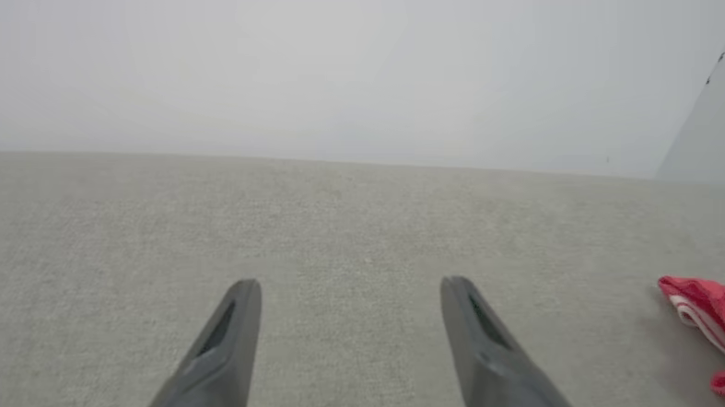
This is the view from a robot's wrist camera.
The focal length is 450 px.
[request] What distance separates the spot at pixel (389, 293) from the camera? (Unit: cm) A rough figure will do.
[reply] Relative to the camera, the spot at pixel (389, 293) sits at a depth of 26 cm.
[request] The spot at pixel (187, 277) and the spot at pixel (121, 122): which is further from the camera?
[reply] For the spot at pixel (187, 277) versus the spot at pixel (121, 122), the deeper object is the spot at pixel (121, 122).
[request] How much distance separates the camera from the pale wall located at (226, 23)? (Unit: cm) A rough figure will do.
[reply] From the lens, the pale wall located at (226, 23) is about 49 cm away.
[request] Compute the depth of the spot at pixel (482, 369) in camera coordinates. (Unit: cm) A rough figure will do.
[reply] From the viewpoint of this photo, the spot at pixel (482, 369) is 8 cm away.
